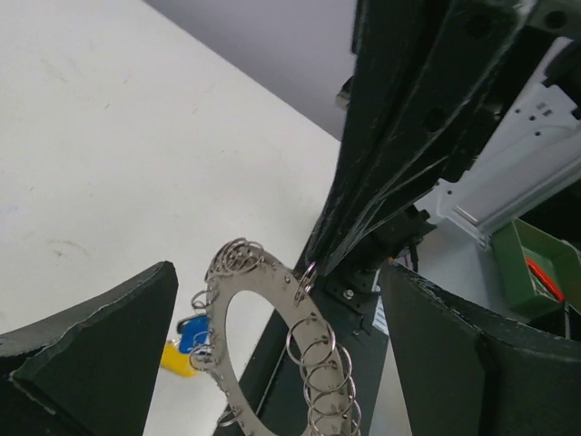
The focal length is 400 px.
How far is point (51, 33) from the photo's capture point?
57.9cm

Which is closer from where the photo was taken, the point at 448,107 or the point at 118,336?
the point at 118,336

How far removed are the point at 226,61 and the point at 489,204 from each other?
60.0 cm

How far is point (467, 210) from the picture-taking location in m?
0.836

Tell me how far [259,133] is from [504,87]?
1.755 feet

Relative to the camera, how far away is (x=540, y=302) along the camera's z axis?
703mm

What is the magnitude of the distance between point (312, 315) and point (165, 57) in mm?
633

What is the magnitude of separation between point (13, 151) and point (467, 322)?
1.695ft

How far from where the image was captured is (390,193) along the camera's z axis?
188 mm

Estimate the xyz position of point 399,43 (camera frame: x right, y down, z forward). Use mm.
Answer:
(39, -63, 143)

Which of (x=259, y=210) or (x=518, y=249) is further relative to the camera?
(x=518, y=249)

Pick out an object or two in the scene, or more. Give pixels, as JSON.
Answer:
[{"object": "keyring", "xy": [293, 338]}]

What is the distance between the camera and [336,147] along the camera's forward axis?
2.494 feet

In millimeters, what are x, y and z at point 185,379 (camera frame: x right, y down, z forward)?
(-107, 163, 395)

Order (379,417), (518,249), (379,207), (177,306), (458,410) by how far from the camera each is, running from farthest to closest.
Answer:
1. (518,249)
2. (379,417)
3. (177,306)
4. (379,207)
5. (458,410)

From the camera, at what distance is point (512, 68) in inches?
6.35

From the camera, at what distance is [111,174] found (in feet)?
1.608

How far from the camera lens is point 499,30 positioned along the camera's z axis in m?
0.126
